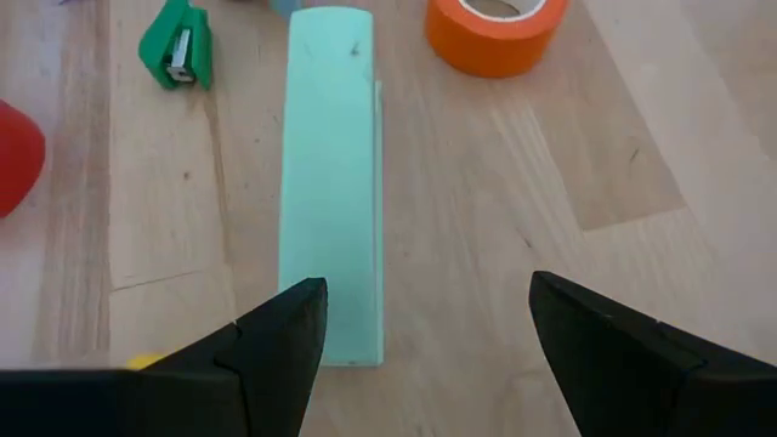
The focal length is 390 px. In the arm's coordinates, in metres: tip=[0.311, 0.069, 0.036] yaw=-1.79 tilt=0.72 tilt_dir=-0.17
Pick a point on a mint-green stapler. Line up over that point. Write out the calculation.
Mint-green stapler: pixel (330, 170)
Going straight down, the gripper lands at: (423, 308)
Offset right in the picture ≈ -0.027 m
Offset up in the picture ≈ 0.033 m
Picture right, in the arm's axes = (cos(yaw), sin(yaw)) = (cos(-1.79), sin(-1.79)) = (-0.217, -0.976)
Picture up, in the arm's axes = (-sin(yaw), cos(yaw)) = (0.976, -0.217)
Move = offset right × picture right + offset up × picture up = -0.027 × (-0.217, -0.976) + 0.033 × (0.976, -0.217) = (0.038, 0.019) m
Goal = tip + move = (0.311, 0.069) + (0.038, 0.019) = (0.349, 0.088) m
Length of the move = √(0.038² + 0.019²) = 0.042 m
Lined up before moving (within 0.02 m)? 0.042 ≥ 0.02, so no
